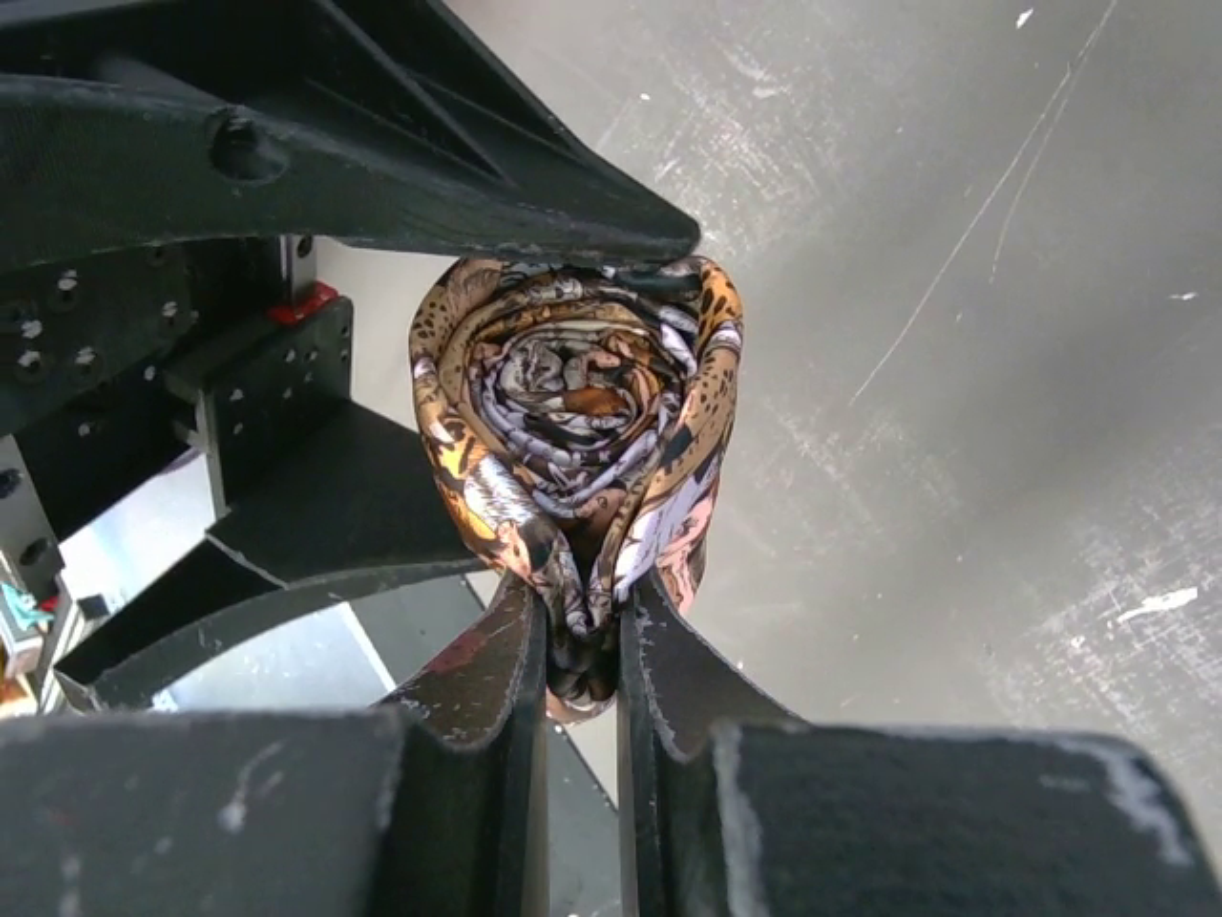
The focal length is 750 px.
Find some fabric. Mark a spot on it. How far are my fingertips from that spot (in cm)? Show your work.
Where the fingertips would meet: pixel (592, 566), depth: about 14.9 cm
Fabric: pixel (575, 390), depth: about 14.1 cm
Ahead = object depth - fingertip depth = 14.1 - 14.9 = -0.8 cm
Right of the fingertips: about -0.3 cm
Down from the fingertips: about -3.4 cm
Distance = sqrt(ahead^2 + right^2 + down^2) = sqrt((-0.8)^2 + (-0.3)^2 + (-3.4)^2) = 3.5 cm
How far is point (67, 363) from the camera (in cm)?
12.1
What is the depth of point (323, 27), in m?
0.124
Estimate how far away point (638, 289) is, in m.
0.144
